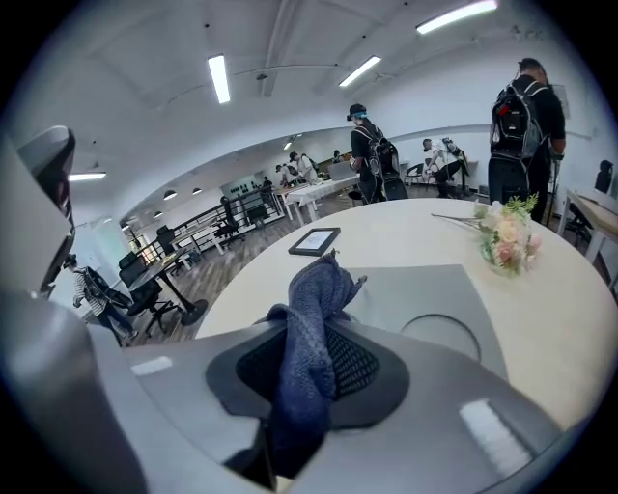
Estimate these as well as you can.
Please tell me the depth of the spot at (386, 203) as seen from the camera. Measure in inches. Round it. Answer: 24 inches
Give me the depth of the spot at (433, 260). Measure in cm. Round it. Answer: 24 centimetres
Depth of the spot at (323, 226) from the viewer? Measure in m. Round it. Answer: 0.56 metres
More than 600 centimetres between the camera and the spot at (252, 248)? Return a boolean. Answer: False
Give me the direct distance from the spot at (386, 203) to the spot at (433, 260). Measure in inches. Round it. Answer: 18 inches
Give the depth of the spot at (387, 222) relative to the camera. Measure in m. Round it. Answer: 0.44 metres
